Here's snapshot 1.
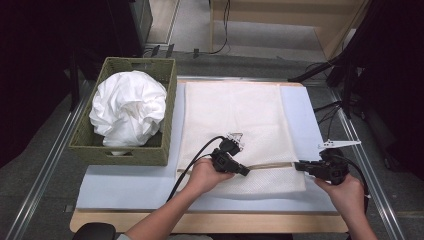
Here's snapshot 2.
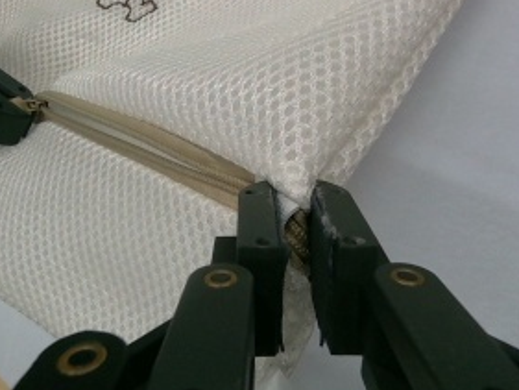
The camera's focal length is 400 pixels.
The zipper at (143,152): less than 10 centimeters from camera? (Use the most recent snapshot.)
No
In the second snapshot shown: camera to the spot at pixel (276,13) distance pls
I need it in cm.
19.7 centimeters
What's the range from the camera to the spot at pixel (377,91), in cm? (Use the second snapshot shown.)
13.1 centimeters
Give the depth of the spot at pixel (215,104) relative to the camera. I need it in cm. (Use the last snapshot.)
13.0 centimeters
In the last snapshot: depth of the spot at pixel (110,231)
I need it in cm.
16.5 centimeters
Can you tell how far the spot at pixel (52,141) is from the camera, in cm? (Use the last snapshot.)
18.9 centimeters
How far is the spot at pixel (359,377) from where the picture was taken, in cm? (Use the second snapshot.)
14.6 centimeters
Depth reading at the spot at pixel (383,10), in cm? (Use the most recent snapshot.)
13.1 centimeters
